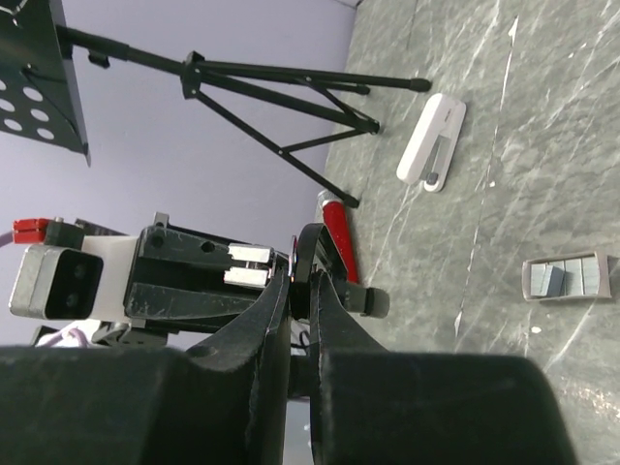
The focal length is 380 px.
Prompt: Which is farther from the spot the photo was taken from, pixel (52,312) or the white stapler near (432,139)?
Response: The white stapler near (432,139)

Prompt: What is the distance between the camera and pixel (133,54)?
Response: 489 millimetres

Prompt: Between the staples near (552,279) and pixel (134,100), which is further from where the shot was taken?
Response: Pixel (134,100)

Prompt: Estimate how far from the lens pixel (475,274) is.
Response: 366 millimetres

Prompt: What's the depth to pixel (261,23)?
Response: 848 millimetres

